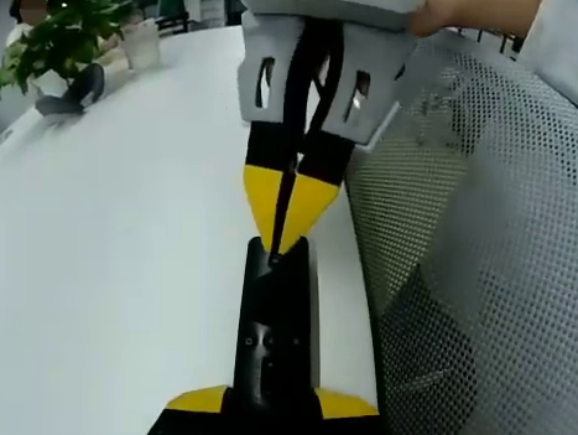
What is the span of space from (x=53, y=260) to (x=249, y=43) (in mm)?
235

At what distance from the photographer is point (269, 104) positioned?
123mm

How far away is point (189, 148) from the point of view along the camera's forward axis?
0.266m

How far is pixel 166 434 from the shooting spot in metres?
0.055

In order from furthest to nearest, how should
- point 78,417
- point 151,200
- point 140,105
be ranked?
point 140,105
point 151,200
point 78,417

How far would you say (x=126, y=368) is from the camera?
0.119 meters

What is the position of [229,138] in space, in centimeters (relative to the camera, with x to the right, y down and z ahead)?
(-6.4, -8.9, 27.7)

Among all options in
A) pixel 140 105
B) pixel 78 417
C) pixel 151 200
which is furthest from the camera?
pixel 140 105

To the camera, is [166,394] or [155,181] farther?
[155,181]

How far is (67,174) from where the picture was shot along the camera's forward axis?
24.7 cm

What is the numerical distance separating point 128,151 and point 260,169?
0.750 feet

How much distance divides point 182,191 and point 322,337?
0.553 ft

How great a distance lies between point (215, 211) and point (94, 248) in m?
0.112

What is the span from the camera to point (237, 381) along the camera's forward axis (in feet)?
0.345

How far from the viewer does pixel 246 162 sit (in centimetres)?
13.6

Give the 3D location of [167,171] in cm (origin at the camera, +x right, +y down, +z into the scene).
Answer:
(-11.9, -4.9, 23.9)

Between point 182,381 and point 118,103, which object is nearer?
point 182,381

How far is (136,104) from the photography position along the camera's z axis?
0.365 m

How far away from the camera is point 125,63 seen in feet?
2.084

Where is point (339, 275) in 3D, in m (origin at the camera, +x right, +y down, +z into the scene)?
(0.035, 0.039, 0.172)

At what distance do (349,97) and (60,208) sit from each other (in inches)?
11.66

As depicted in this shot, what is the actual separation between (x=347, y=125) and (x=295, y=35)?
0.053 metres

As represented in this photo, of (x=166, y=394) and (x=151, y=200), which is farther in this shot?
(x=151, y=200)
